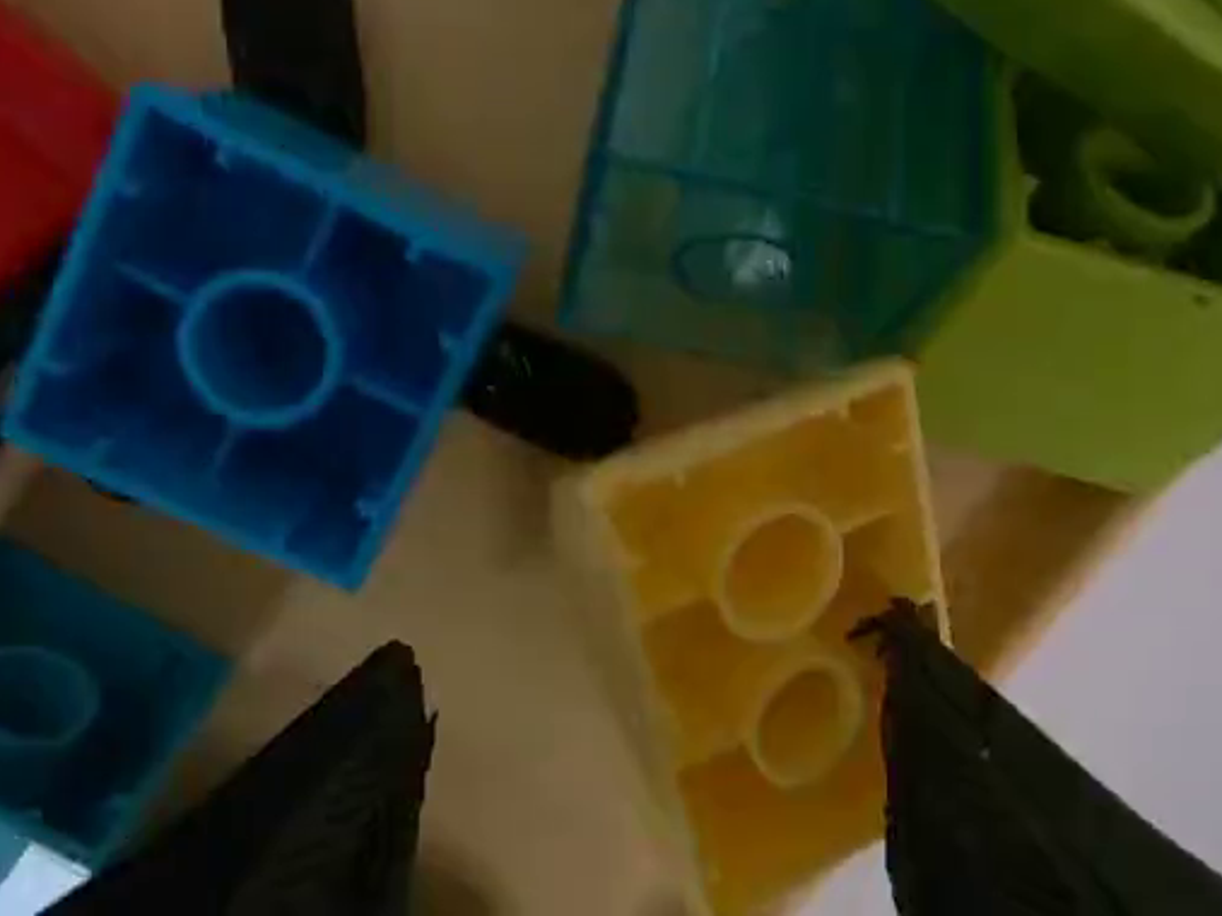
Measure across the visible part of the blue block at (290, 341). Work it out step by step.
True size ≈ 3.2 cm
Edges: (71, 251), (447, 407)
Size in the image = √((447 − 71)² + (407 − 251)²) = 407 px
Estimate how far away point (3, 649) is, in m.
0.10
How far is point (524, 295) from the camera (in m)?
0.10
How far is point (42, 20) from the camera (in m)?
0.10
